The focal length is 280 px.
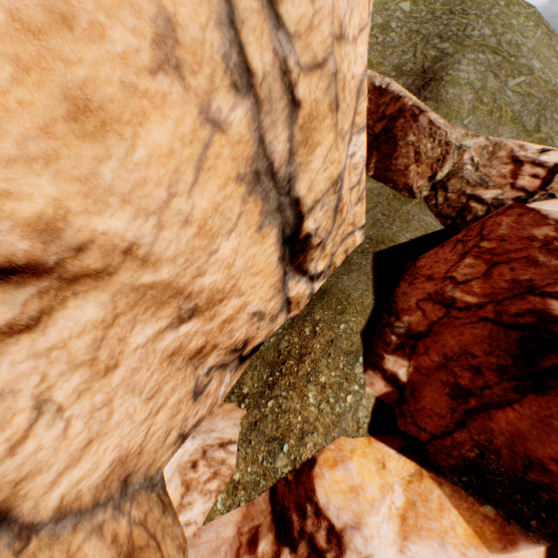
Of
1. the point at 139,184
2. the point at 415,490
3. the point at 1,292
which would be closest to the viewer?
the point at 1,292

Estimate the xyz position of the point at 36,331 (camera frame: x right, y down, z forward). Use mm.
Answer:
(-2409, 523, 2768)

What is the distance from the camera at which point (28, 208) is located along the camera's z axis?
232 cm

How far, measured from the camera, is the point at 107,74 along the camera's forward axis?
7.59 ft

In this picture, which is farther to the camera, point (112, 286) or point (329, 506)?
point (329, 506)

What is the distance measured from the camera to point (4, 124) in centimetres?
198

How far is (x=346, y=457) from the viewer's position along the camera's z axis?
6.76 meters

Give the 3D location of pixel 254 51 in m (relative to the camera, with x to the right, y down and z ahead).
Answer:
(-0.31, -2.81, 3.45)

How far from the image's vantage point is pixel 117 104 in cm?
247

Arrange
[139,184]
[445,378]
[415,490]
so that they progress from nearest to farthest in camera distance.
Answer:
1. [139,184]
2. [415,490]
3. [445,378]

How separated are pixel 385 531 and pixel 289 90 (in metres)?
8.03

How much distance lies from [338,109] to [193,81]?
3.69 meters

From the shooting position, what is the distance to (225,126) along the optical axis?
3.52m

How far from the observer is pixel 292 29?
12.8 ft

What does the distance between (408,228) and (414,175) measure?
2677mm

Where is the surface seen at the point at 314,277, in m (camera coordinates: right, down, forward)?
(1.19, -0.04, 9.41)

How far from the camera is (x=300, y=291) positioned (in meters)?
9.00

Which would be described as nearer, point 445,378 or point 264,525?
point 264,525

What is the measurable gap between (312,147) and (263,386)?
6537mm

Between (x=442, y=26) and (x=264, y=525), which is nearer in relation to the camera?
(x=264, y=525)

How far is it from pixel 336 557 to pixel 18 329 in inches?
259

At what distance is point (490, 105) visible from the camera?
1393 cm

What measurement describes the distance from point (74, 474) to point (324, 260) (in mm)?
7780
